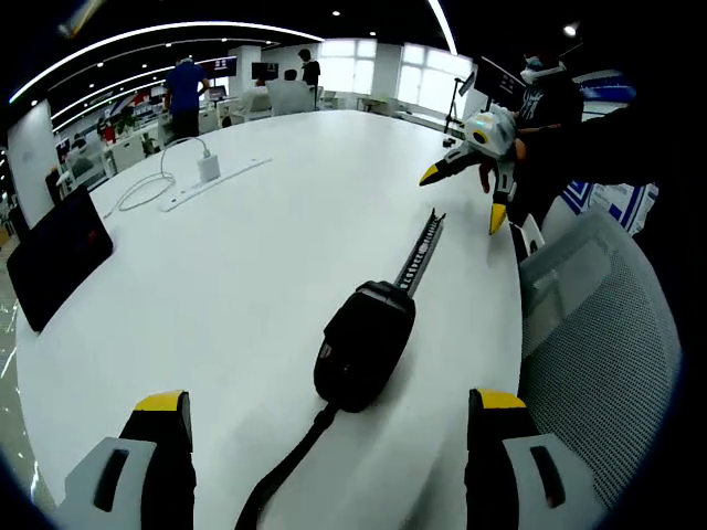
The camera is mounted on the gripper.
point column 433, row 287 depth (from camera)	26 centimeters.
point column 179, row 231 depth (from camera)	30 centimeters.
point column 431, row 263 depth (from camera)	29 centimeters.
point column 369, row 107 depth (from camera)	410 centimeters.
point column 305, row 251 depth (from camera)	28 centimeters.
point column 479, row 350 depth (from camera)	21 centimeters.
